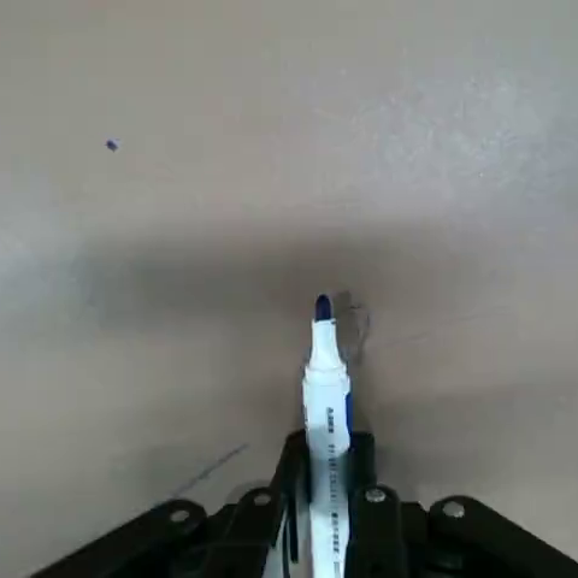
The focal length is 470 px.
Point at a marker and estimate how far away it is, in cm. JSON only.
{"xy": [326, 379], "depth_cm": 13.7}
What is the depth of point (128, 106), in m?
0.141
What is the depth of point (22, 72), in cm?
14.1
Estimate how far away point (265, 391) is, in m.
0.155
